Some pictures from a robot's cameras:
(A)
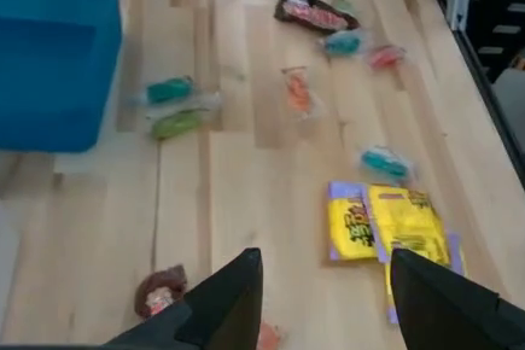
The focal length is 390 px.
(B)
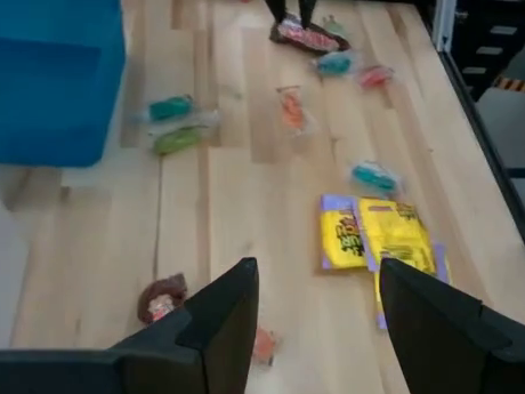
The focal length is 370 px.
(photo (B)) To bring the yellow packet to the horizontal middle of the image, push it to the left.
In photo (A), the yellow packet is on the right.
